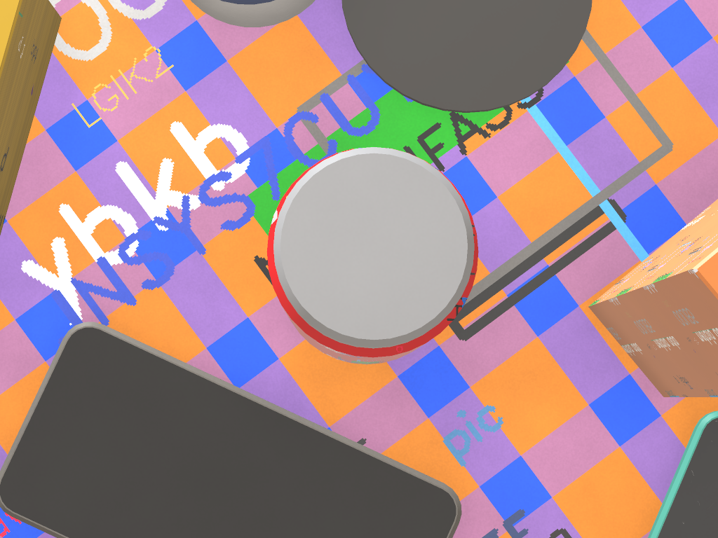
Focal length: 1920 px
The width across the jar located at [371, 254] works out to 0.061 m.
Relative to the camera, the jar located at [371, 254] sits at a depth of 0.533 m.
